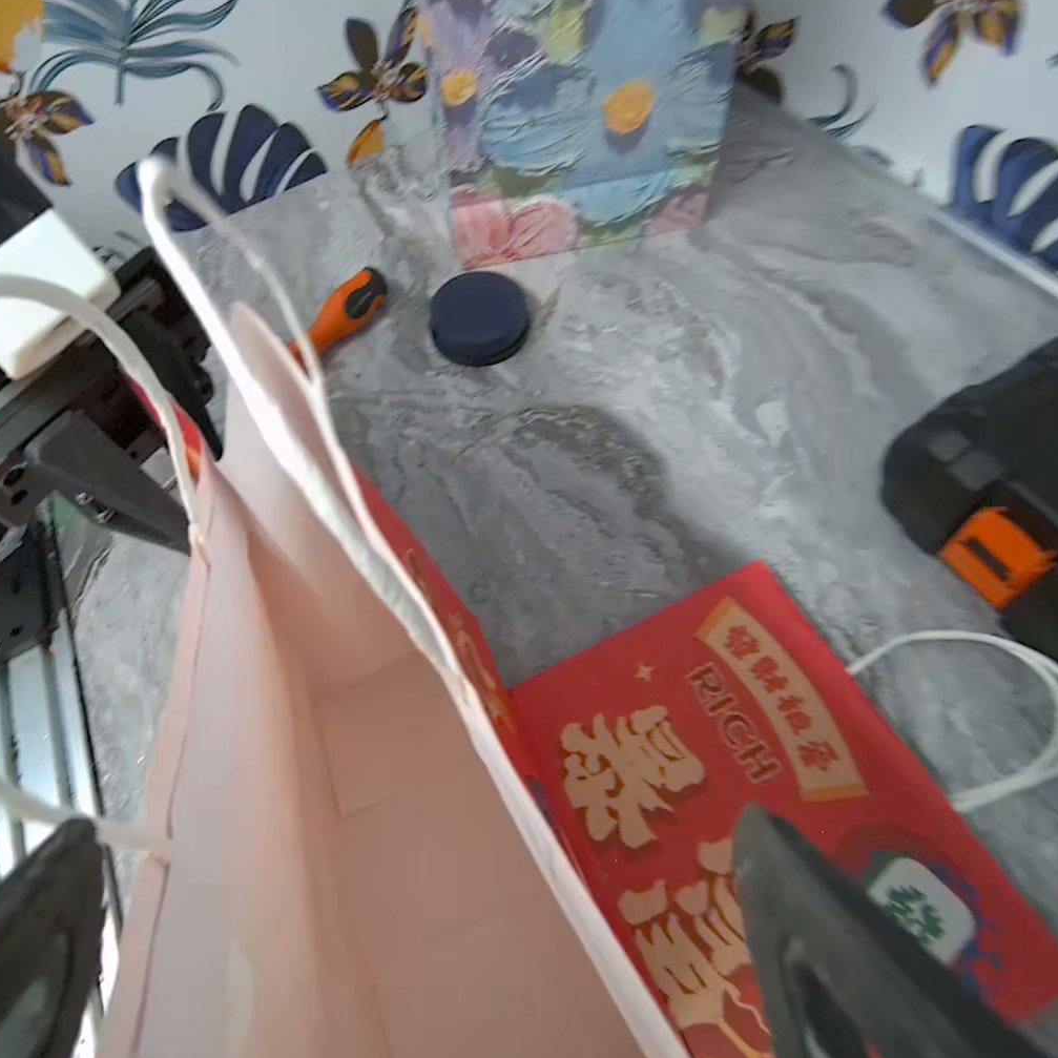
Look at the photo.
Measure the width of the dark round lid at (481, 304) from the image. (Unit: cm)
7.8 cm
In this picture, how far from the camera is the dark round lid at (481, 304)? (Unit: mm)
564 mm
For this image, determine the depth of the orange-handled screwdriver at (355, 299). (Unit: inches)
23.0 in
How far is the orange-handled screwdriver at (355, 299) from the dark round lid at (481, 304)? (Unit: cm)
10.5 cm
